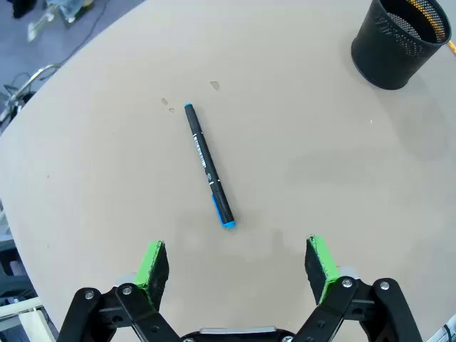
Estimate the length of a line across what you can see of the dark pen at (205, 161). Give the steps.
Real size ~ 13.1 cm
Edge pixels: (185, 104), (229, 227)
Apparent size = sqrt((229 - 185)**2 + (227 - 104)**2) = 131 px
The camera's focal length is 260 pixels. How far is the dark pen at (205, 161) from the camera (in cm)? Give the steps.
Depth = focal length * real size / apparent size = 260 * 13.1 / 131 = 26.0 cm
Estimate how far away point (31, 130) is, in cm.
29.9
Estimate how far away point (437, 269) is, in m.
0.205
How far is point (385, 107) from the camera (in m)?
0.235
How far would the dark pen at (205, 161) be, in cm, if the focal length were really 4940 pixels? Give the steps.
Depth = focal length * real size / apparent size = 4940 * 13.1 / 131 = 494.0 cm
